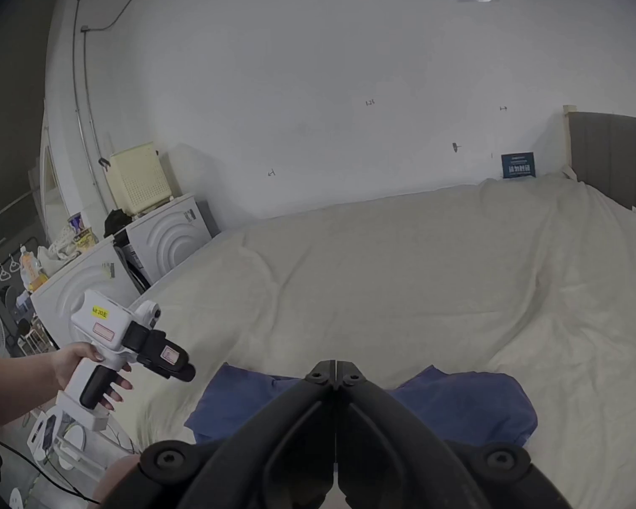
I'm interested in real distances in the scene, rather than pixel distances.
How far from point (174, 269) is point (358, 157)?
3.608 feet

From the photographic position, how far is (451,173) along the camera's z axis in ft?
3.137

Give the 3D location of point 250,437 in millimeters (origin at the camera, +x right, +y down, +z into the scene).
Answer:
(-21, 52, 54)

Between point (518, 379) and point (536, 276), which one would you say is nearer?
point (518, 379)

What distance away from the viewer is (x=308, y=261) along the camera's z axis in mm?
686

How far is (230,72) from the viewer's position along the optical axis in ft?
3.551

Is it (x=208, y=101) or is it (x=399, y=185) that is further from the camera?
(x=208, y=101)

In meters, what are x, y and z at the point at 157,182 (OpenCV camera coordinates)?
(-1.163, -0.517, 1.439)

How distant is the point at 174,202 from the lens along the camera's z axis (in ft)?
4.398

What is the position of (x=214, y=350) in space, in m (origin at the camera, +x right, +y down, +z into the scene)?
(-0.228, 0.207, 0.464)

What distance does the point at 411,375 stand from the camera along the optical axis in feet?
0.940

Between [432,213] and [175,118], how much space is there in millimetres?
1792

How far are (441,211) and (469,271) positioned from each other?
1.167ft

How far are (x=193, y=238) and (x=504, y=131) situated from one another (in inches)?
72.77

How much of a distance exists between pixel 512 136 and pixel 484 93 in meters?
0.233

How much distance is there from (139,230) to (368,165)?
127.9cm

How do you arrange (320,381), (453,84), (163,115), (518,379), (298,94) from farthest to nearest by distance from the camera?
(163,115) → (298,94) → (453,84) → (518,379) → (320,381)

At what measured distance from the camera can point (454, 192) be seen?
853 mm

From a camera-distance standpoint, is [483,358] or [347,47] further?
[347,47]

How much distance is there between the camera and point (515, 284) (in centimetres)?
33.1

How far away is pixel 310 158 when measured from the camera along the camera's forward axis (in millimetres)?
1192

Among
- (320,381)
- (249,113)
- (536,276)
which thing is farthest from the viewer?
(249,113)

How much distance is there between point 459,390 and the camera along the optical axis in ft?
0.717
